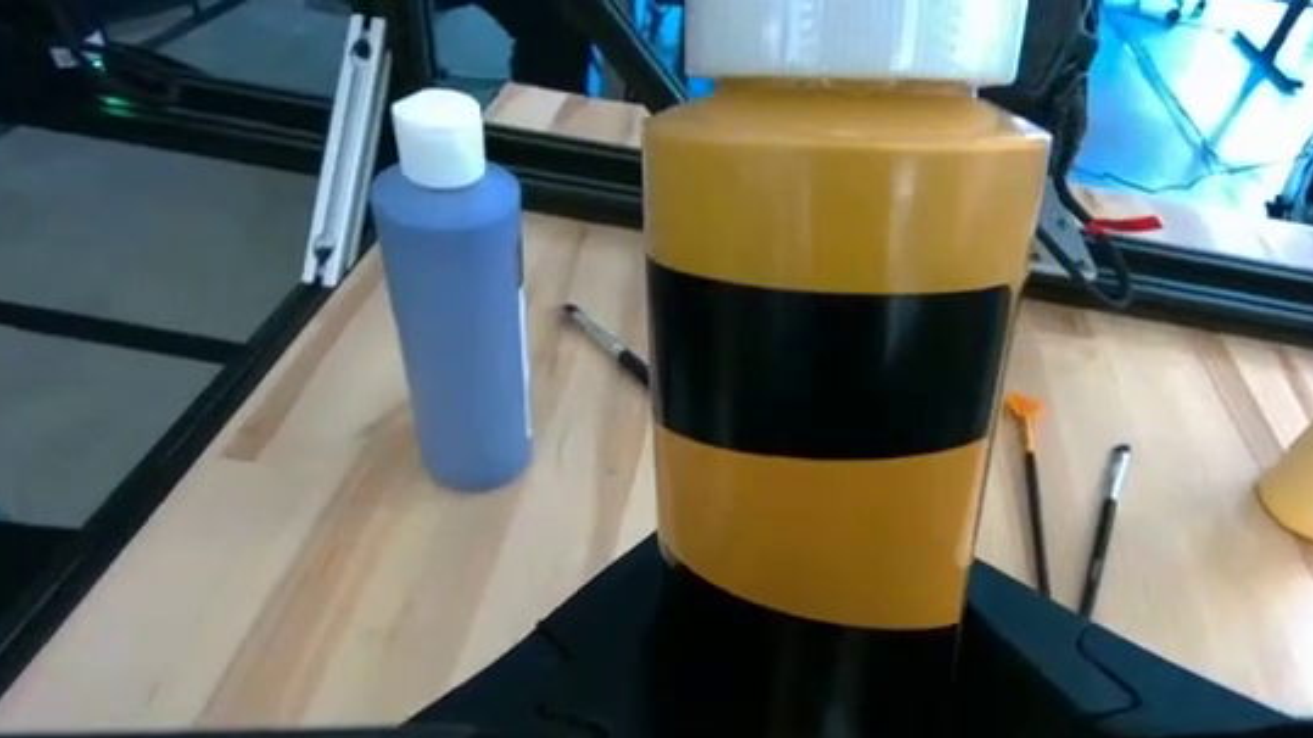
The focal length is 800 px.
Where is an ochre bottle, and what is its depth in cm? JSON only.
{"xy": [844, 181], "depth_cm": 5.8}
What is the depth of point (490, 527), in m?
0.338
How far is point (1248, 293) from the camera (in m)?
0.534
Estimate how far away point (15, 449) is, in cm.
133.4
